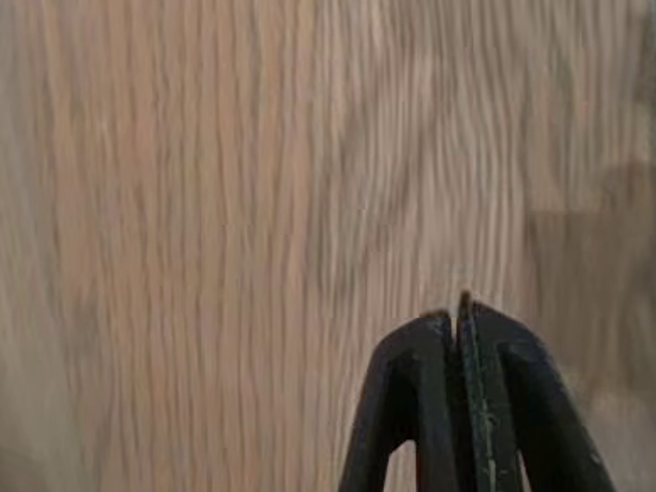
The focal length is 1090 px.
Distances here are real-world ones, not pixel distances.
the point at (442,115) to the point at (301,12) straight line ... 0.057 meters
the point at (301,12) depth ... 0.365 meters
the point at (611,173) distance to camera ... 0.343 meters
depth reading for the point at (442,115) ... 0.358 meters
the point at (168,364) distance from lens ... 0.447 meters
